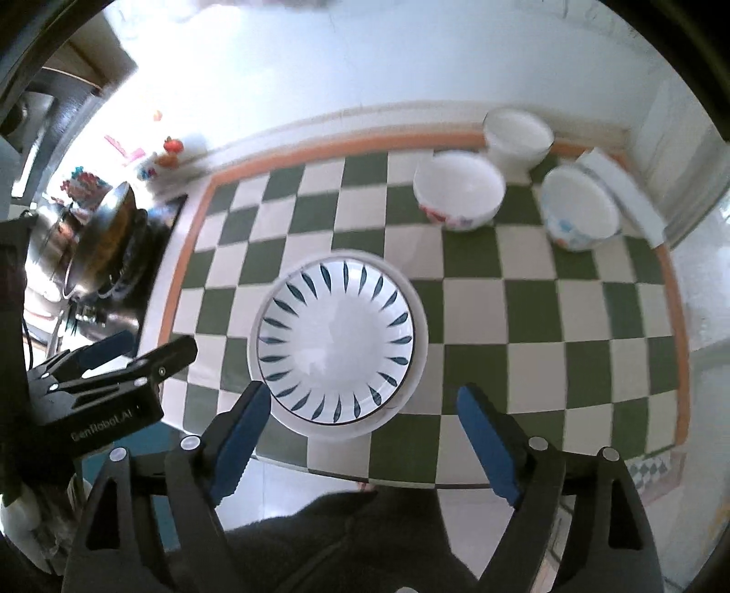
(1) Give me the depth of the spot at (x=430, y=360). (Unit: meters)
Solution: The spot at (x=430, y=360) sits 0.310 m from the camera.
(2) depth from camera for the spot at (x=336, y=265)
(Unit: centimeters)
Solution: The spot at (x=336, y=265) has a depth from the camera of 32.2 cm.
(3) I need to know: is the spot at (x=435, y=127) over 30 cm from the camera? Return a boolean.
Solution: true
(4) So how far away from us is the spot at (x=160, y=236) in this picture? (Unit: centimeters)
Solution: Along the camera's viewing axis, the spot at (x=160, y=236) is 52.2 cm out.
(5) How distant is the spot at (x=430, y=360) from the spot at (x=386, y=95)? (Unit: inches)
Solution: Measured in 3D, the distance from the spot at (x=386, y=95) to the spot at (x=430, y=360) is 17.3 in.
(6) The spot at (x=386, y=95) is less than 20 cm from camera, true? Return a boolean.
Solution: false
